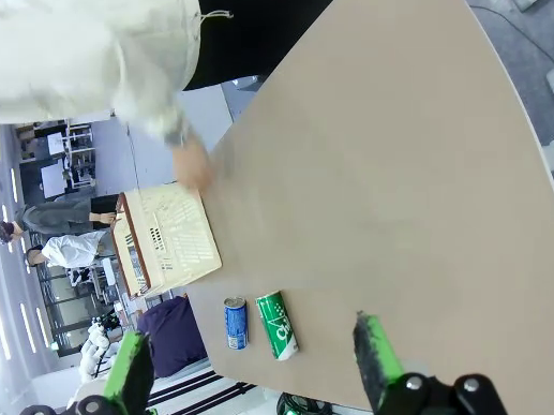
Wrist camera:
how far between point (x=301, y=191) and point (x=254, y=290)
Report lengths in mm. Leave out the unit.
319
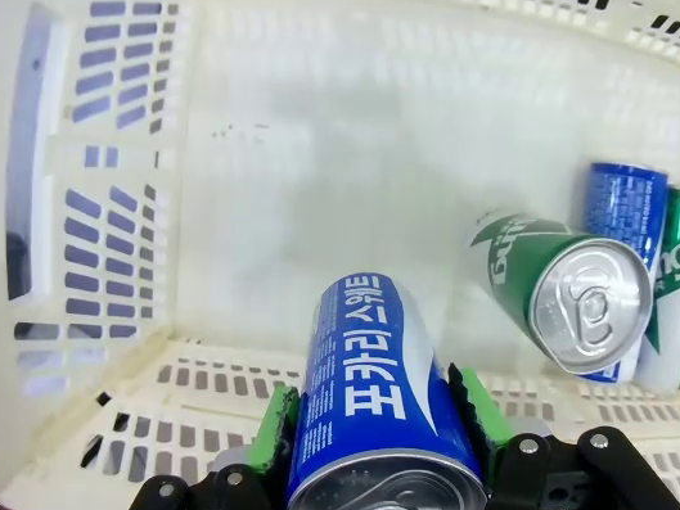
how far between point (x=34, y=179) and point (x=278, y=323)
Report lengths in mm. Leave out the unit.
184
